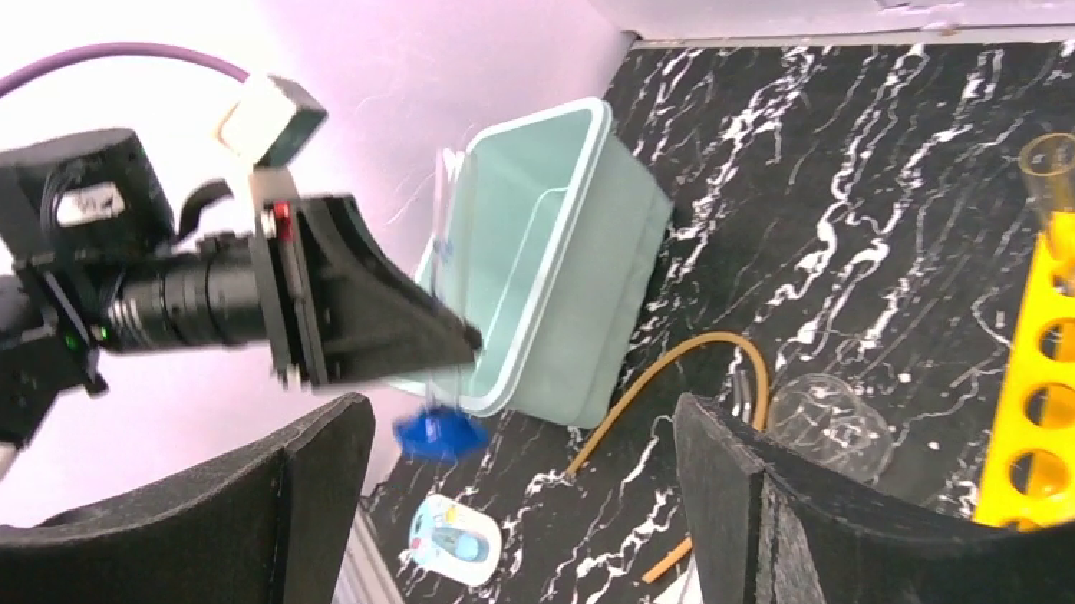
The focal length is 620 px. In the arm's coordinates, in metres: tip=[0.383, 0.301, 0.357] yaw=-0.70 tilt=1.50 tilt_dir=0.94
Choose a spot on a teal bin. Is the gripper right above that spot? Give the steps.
Teal bin: pixel (574, 182)
Where the gripper would land: (949, 599)
Error right in the picture ≈ -0.129 m
Error up in the picture ≈ 0.319 m
Picture right, in the arm's axes = (cos(yaw), sin(yaw)) = (cos(-0.70), sin(-0.70)) = (0.765, -0.644)
Picture up, in the arm's axes = (-sin(yaw), cos(yaw)) = (0.644, 0.765)
Move = error right · picture right + error up · picture up = -0.129 · (0.765, -0.644) + 0.319 · (0.644, 0.765) = (0.107, 0.327) m
Target = tip + move = (0.383, 0.301) + (0.107, 0.327) = (0.490, 0.628) m
Distance to move = √(0.107² + 0.327²) = 0.344 m
Lined up (within 0.02 m)? 0.344 ≥ 0.02, so no
